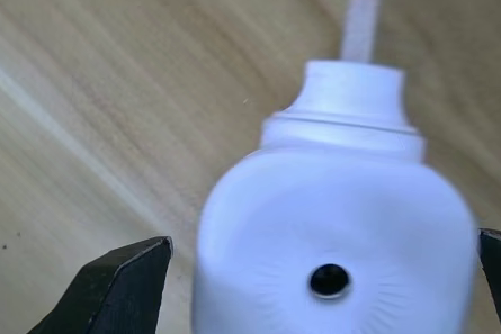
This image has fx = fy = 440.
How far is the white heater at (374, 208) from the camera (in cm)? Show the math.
Real size ≈ 5.3 cm
Edges: (217, 183), (475, 225)
Apparent size = √((475 − 217)² + (225 − 183)²) = 261 px
Depth = focal length × real size / apparent size = 440 × 5.3 / 261 = 8.9 cm
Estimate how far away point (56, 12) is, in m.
0.123
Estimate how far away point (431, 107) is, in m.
0.120
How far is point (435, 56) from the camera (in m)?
0.117
